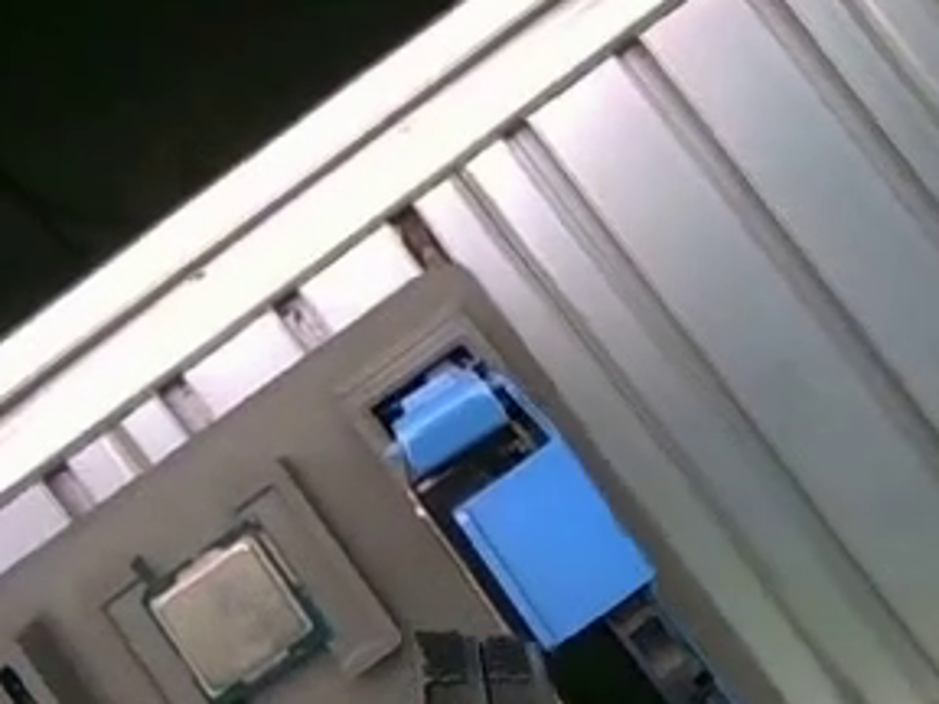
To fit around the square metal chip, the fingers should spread 1.3 inches.
